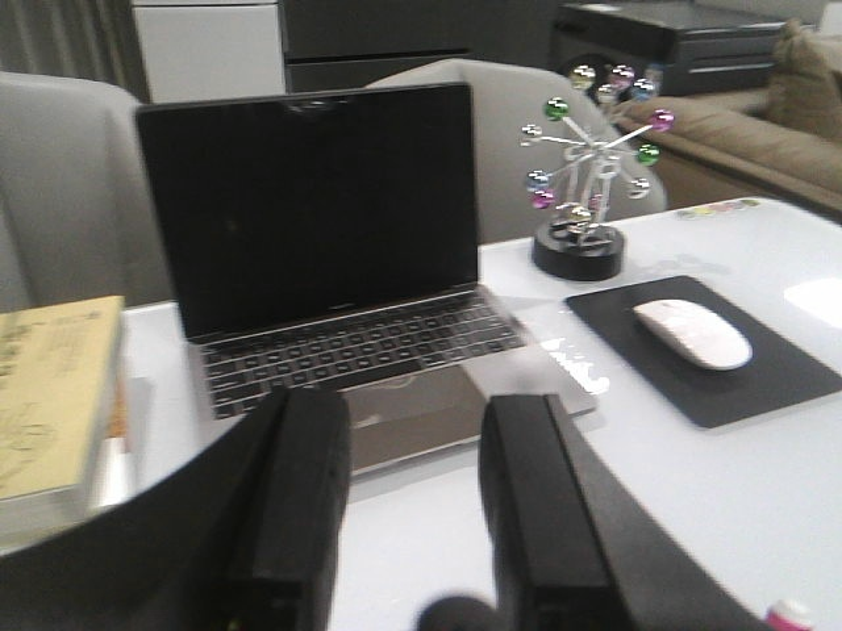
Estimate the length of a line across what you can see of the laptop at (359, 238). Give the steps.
Actual size ≈ 31.8 cm
Edge pixels: (328, 93), (408, 456)
Size in pixels = sqrt((408 - 328)^2 + (456 - 93)^2) = 372 px
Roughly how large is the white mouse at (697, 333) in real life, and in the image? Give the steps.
Actual size ≈ 10.1 cm
Edge pixels: (654, 301), (741, 366)
Size in pixels = sqrt((741 - 654)^2 + (366 - 301)^2) = 109 px
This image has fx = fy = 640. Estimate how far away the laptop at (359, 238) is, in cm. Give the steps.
Depth = focal length * actual size / size in pixels = 640 * 31.8 / 372 = 54.7 cm
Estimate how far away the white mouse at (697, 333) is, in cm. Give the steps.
Depth = focal length * actual size / size in pixels = 640 * 10.1 / 109 = 59.3 cm
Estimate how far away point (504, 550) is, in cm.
8.7
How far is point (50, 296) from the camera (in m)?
0.891
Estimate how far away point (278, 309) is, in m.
0.612
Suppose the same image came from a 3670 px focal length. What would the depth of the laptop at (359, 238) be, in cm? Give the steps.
Depth = focal length * actual size / size in pixels = 3670 * 31.8 / 372 = 313.7 cm
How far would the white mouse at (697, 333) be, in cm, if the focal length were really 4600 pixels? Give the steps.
Depth = focal length * actual size / size in pixels = 4600 * 10.1 / 109 = 426.2 cm
